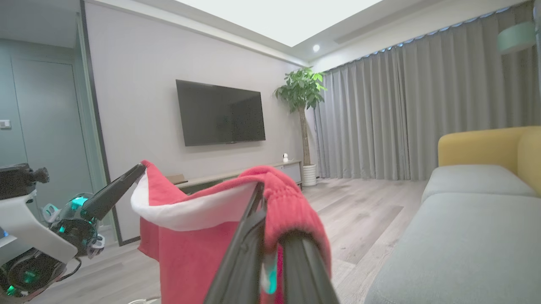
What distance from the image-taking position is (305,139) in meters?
3.575

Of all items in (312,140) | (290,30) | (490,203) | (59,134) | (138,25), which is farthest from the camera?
(312,140)

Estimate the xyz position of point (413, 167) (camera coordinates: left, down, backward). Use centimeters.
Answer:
(-213.7, -1.4, -309.7)

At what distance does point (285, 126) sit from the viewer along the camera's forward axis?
3.525 metres

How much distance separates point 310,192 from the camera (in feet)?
10.357

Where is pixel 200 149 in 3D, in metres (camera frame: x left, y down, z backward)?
(0.827, -0.225, -2.451)

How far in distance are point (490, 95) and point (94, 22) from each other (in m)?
4.296

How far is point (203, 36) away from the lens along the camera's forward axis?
248.9cm

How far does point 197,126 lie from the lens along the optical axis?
92.45 inches

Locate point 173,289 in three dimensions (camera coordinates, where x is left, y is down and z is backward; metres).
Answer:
(0.100, 0.125, -0.211)

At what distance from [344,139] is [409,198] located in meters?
1.727

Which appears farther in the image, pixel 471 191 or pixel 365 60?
pixel 365 60

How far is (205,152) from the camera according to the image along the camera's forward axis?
2.489 meters

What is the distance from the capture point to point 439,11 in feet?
8.394

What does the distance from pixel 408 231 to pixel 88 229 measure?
1.000 m

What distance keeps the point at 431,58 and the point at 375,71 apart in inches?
28.97

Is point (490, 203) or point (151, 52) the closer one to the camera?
point (490, 203)

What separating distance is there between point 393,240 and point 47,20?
12.022 ft

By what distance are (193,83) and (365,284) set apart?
242.0 centimetres

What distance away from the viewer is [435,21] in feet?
8.562

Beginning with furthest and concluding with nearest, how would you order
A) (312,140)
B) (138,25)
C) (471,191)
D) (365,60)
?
1. (312,140)
2. (365,60)
3. (138,25)
4. (471,191)

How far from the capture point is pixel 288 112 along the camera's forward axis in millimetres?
3598

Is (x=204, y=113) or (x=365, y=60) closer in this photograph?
(x=204, y=113)
